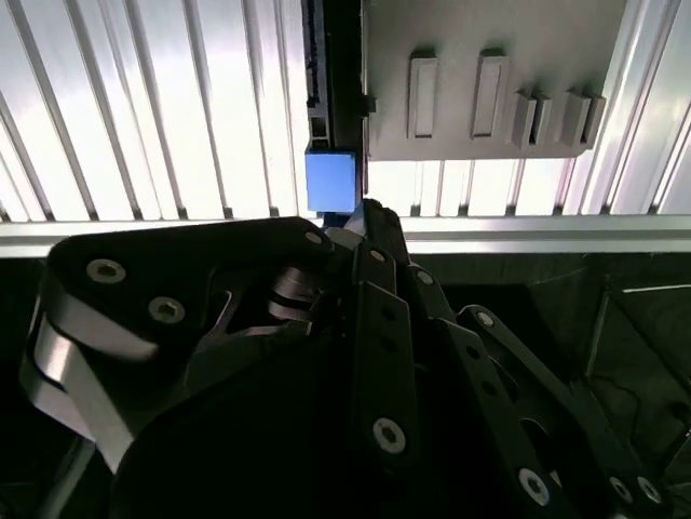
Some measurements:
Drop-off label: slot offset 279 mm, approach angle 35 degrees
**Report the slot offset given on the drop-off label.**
The slot offset on the label is 279 mm.

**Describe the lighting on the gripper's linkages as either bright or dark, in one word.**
Dark

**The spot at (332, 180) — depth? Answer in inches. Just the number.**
7.0

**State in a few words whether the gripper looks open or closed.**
Closed, or nearly so

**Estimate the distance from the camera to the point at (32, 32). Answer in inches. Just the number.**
11.6

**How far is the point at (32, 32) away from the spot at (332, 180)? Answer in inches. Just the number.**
10.7

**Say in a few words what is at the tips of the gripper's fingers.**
A small blue block

